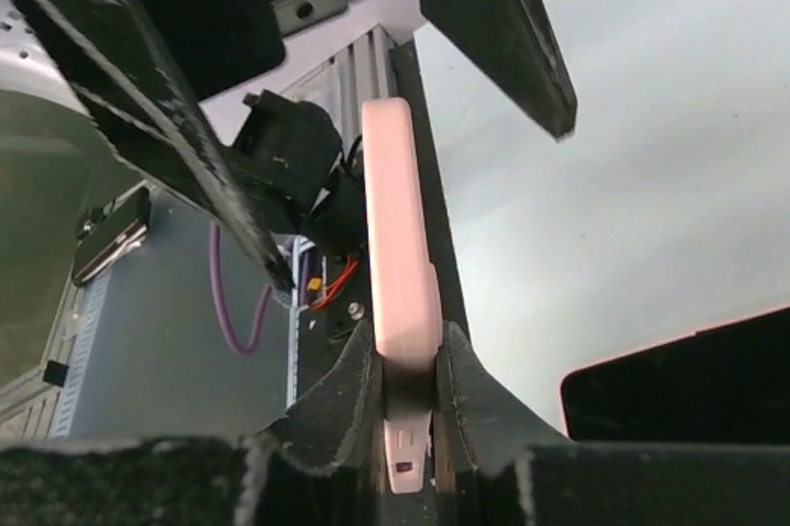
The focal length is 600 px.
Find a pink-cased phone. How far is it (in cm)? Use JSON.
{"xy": [402, 270], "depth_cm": 12.2}
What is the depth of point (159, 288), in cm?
70.8
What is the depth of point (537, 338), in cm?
38.7
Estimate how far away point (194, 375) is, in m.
0.579
